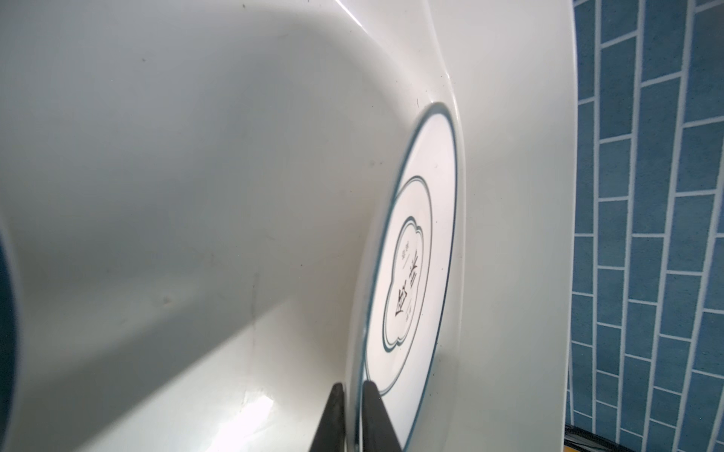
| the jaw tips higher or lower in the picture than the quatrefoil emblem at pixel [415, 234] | Lower |
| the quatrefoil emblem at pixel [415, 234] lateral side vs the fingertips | Right |
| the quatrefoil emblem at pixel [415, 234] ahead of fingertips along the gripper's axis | 9.9 cm |
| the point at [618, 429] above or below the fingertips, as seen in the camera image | Below |
